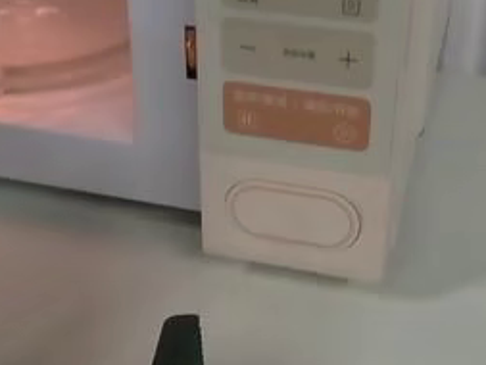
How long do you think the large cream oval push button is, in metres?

about 0.055 m

